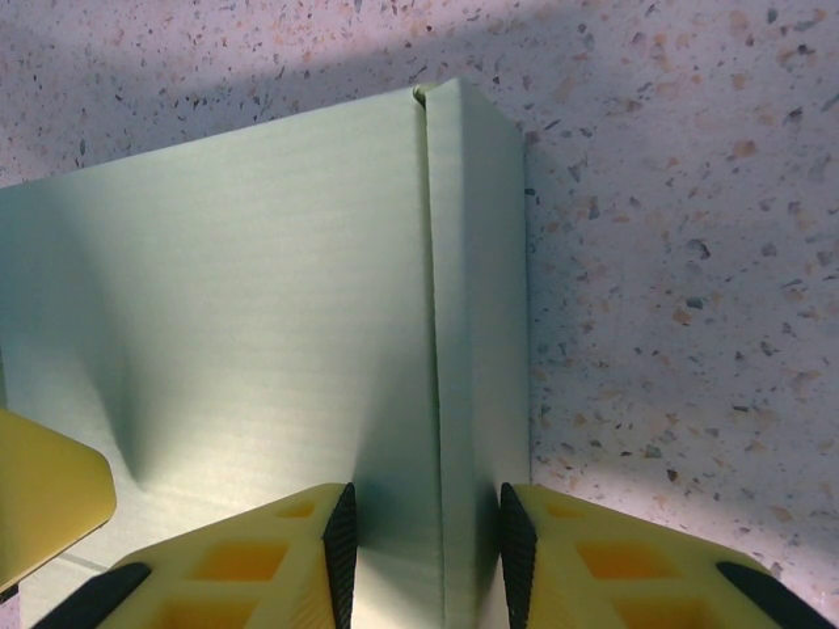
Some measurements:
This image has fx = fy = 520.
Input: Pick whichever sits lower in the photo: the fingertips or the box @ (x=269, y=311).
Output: In the photo, the fingertips appear lower than the box @ (x=269, y=311).
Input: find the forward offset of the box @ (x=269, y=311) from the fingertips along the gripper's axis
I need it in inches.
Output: The box @ (x=269, y=311): 0.8in.
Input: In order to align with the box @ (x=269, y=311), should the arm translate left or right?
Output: Left!
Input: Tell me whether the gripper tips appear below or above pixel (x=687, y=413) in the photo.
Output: In the photo, the gripper tips are below pixel (x=687, y=413).
